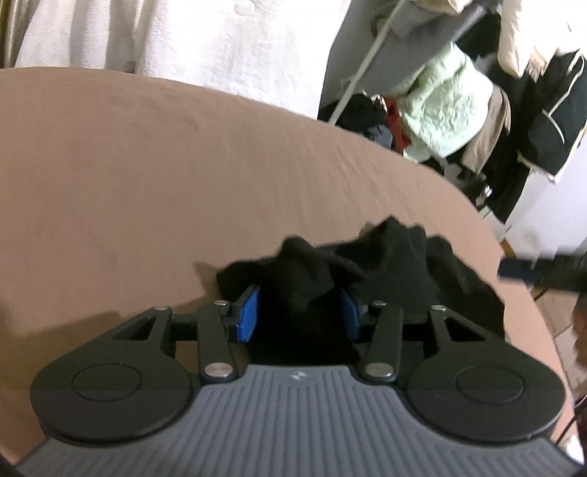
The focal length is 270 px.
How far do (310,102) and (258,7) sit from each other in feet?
0.975

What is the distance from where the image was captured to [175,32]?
0.448m

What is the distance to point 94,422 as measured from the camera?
0.125 ft

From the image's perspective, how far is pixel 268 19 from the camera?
1.624 ft

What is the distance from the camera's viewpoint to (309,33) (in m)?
0.539

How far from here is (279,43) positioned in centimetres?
54.0

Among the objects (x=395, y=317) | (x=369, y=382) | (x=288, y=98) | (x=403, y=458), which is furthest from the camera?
(x=288, y=98)

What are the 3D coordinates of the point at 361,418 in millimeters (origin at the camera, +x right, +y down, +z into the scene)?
(14, 38, 49)

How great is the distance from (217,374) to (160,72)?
2.217 ft

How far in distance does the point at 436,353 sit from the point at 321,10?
751mm

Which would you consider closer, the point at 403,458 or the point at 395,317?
the point at 403,458

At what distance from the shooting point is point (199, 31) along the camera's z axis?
469mm

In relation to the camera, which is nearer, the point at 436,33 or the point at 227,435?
the point at 227,435

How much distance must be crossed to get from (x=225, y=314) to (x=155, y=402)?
53 mm

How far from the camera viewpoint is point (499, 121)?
36.37 inches

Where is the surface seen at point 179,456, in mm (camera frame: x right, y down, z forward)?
(-23, 42, 38)

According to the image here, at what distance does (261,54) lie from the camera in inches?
21.51

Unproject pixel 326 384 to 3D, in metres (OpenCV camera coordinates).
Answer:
(0.007, 0.035, 0.061)

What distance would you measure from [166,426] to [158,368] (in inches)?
0.73

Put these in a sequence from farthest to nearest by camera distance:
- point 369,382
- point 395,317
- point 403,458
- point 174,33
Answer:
point 174,33 → point 395,317 → point 369,382 → point 403,458

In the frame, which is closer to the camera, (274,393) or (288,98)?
(274,393)

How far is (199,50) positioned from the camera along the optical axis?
499 mm
